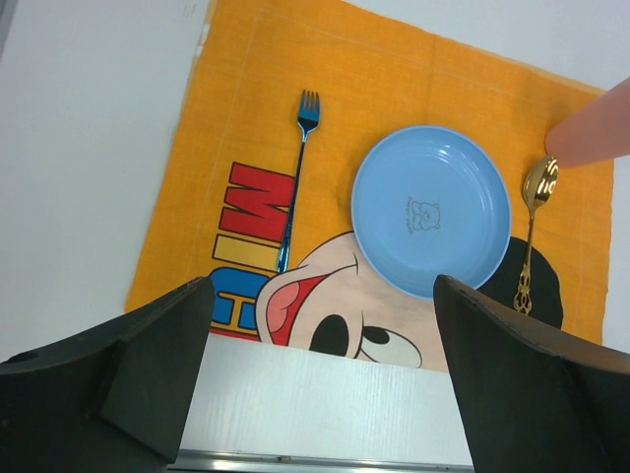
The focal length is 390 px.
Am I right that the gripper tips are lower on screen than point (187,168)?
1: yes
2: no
1: yes
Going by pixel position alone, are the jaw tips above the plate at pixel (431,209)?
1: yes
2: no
2: no
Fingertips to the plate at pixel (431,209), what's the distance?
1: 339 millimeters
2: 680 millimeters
1: 339 millimeters
